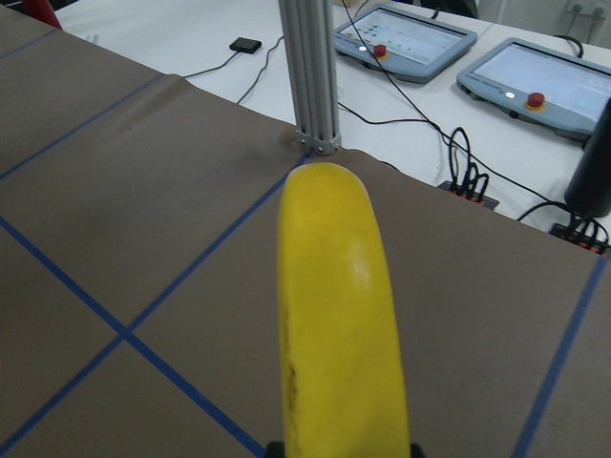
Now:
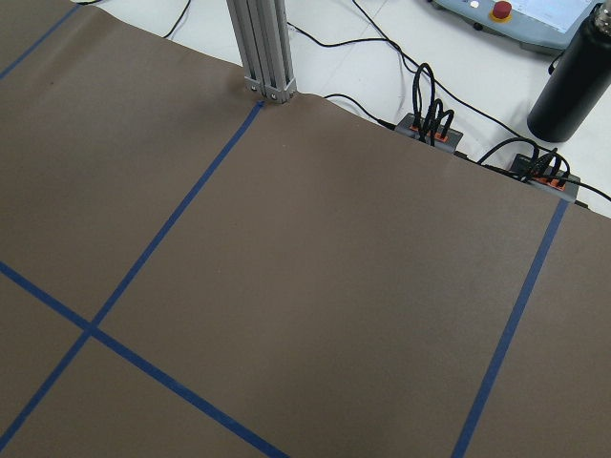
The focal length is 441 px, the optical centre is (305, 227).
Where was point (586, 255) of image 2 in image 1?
out of view
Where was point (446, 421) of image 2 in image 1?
out of view
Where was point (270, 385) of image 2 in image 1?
out of view
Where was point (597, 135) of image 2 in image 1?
out of view
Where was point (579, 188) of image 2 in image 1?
out of view
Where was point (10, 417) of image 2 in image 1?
out of view
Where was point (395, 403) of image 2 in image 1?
out of view
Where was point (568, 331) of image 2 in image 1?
out of view
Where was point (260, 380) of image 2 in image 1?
out of view
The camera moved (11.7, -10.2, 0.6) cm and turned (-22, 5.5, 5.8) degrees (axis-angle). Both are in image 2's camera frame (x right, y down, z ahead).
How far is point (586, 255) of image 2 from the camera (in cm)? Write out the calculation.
In image 1: out of view, so can't triangulate
Estimated depth ≈ 48.6 cm
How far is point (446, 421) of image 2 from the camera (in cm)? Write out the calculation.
In image 1: out of view, so can't triangulate
Estimated depth ≈ 42.5 cm
